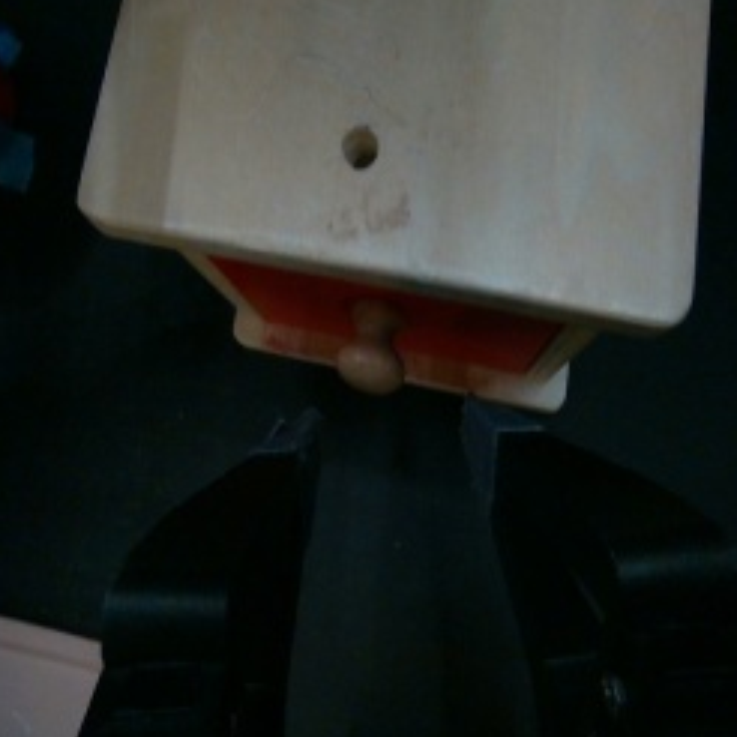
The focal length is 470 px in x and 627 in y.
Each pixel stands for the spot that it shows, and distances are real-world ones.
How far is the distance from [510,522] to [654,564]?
49mm

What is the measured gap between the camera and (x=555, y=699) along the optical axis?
98 mm

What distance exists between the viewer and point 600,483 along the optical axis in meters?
0.089

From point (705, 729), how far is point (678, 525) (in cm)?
2.2

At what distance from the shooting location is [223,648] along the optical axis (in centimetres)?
7.0

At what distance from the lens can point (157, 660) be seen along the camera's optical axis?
0.230 ft

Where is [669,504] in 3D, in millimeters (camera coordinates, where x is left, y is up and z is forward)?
(-52, -18, 81)

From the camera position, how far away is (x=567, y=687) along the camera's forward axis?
9.8cm

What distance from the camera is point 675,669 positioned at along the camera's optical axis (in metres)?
0.067

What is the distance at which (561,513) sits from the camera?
0.086 m

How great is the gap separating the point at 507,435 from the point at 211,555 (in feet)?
0.233

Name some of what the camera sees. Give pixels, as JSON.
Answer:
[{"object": "knob", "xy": [369, 352]}]

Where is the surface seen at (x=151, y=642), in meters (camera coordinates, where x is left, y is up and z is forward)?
(0.033, -0.031, 0.070)

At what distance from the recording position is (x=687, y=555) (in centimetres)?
7.1
